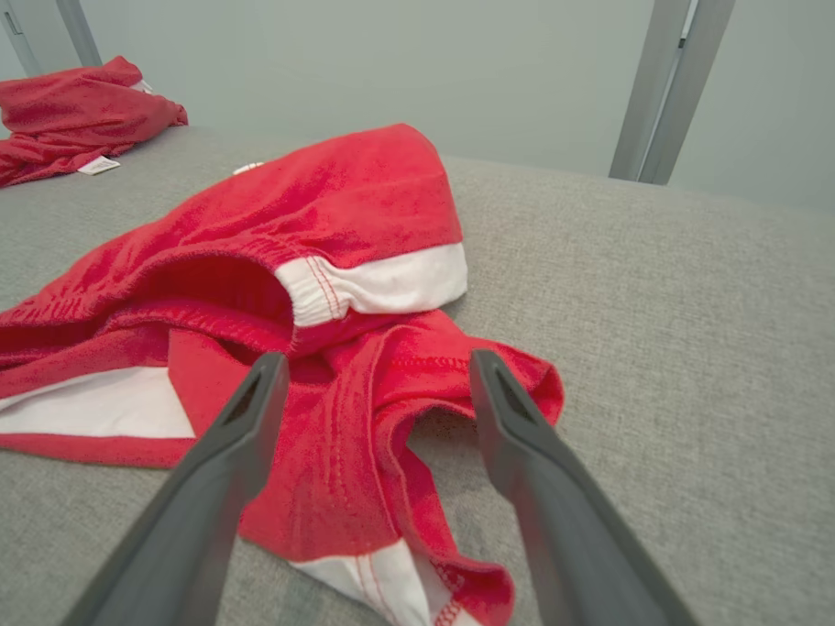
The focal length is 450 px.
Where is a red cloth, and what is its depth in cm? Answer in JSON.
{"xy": [79, 115], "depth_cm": 38.8}
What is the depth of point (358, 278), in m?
0.169
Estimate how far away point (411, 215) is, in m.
0.195
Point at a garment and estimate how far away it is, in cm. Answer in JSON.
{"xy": [302, 262], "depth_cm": 16.2}
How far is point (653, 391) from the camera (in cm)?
17.2
